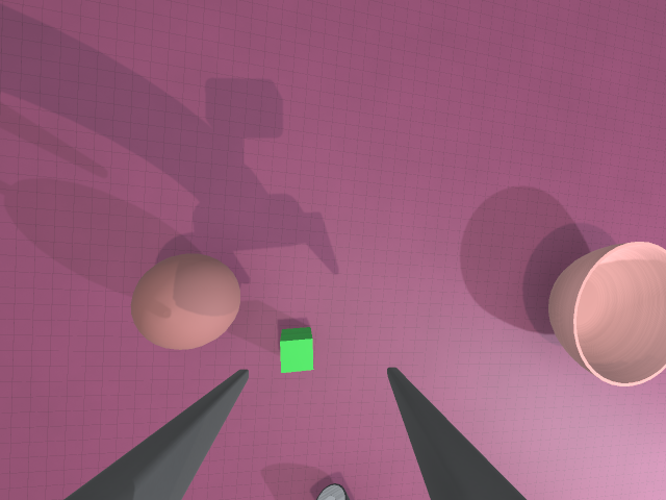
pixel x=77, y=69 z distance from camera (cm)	18
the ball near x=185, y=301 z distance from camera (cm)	14
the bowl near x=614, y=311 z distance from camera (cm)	26
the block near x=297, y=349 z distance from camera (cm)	19
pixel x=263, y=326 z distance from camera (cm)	22
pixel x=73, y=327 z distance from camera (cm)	19
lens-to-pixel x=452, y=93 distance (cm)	23
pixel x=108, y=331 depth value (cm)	20
